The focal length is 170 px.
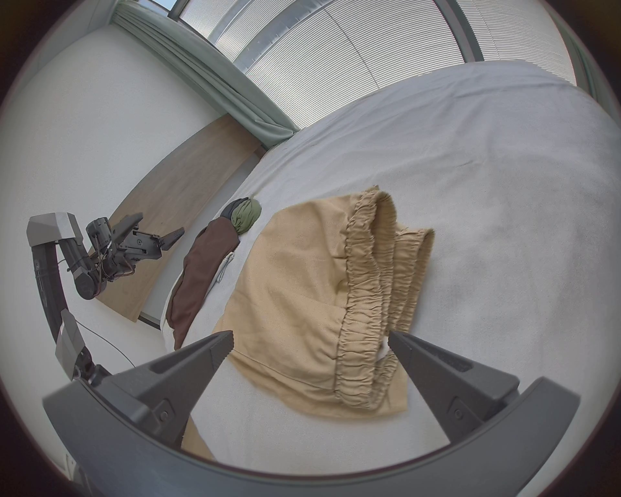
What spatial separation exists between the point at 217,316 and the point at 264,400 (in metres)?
0.211

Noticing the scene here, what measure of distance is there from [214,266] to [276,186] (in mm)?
309

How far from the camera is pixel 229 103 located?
35.34 inches

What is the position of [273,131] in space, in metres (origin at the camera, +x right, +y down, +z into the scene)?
(-0.270, -0.869, 1.075)

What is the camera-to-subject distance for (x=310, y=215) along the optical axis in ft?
0.750

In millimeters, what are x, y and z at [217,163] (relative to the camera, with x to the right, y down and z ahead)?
(-622, -574, 973)

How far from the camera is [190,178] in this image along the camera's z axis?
84.0 centimetres

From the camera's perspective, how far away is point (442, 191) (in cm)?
15.5

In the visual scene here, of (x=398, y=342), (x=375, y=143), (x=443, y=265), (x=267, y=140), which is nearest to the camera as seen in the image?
(x=398, y=342)

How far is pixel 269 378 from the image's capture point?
0.134m

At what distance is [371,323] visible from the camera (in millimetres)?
110

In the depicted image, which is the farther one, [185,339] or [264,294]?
[185,339]

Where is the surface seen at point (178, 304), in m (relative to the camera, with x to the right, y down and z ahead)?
(-0.387, 0.165, 0.403)

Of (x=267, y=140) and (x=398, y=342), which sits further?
(x=267, y=140)

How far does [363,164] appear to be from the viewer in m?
0.284

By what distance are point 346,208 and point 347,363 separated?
14.5cm

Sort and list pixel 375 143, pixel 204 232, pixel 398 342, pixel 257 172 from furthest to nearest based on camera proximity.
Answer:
pixel 257 172 → pixel 204 232 → pixel 375 143 → pixel 398 342

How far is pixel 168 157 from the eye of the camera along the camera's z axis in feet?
2.413

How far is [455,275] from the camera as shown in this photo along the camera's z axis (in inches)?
4.35

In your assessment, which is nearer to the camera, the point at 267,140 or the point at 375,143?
the point at 375,143

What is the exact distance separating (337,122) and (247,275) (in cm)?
74.2

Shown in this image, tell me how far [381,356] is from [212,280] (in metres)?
0.423

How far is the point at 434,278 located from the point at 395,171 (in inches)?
6.77
